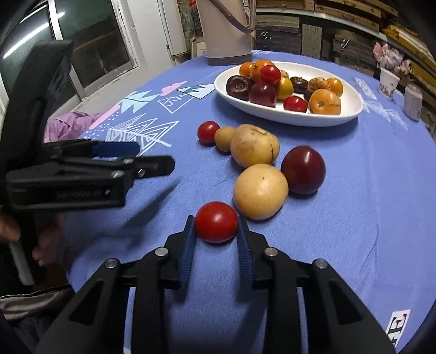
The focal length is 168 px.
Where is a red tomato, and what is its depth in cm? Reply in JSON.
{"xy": [216, 222], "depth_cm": 10.6}
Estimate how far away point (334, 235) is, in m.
0.104
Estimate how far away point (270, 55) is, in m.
0.470
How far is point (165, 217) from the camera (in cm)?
14.4
